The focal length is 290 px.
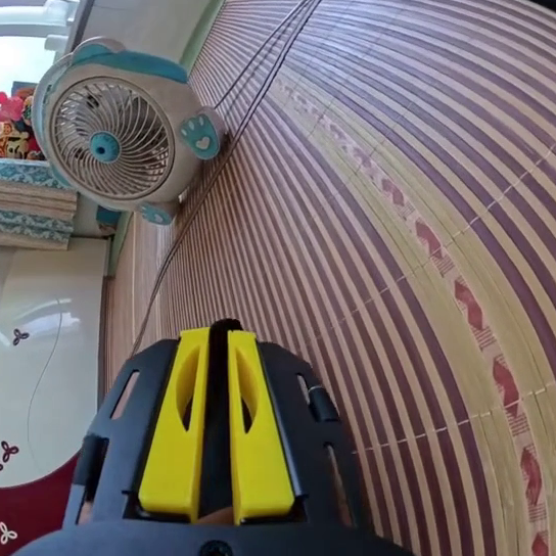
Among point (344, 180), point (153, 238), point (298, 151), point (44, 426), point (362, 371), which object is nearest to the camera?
point (362, 371)

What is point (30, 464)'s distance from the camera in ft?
3.466

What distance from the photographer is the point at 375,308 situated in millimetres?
245

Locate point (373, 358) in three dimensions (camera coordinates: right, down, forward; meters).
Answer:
(0.083, 0.065, 0.235)

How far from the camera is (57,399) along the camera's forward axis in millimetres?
1408

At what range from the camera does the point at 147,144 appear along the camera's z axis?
601 millimetres

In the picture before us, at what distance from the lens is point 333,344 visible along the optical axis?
27.3 cm

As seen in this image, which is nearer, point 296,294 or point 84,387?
point 296,294

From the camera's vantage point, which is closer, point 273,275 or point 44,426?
point 273,275

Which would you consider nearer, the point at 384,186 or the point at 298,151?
the point at 384,186

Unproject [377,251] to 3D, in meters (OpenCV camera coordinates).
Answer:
(0.089, -0.025, 0.254)

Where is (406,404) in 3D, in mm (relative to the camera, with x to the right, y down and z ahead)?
(103, 91, 200)

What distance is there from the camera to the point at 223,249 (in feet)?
1.676

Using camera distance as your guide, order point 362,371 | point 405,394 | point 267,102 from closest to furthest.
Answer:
point 405,394 < point 362,371 < point 267,102

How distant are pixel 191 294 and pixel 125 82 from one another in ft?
1.606

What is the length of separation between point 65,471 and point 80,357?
82.2 centimetres

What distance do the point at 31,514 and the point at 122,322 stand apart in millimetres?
1385

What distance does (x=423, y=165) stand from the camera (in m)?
0.227

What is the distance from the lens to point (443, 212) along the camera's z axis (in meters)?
0.209

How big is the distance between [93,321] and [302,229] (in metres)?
2.135

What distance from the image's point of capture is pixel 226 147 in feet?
1.974

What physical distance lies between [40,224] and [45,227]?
0.181 ft

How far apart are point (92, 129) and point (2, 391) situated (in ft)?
6.286
